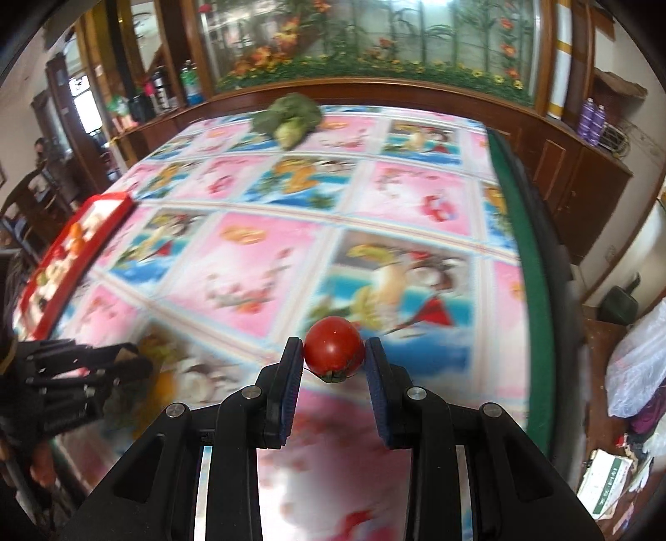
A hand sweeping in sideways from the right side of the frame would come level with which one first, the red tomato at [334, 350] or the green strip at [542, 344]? the green strip
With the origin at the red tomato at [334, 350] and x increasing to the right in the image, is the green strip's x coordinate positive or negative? positive
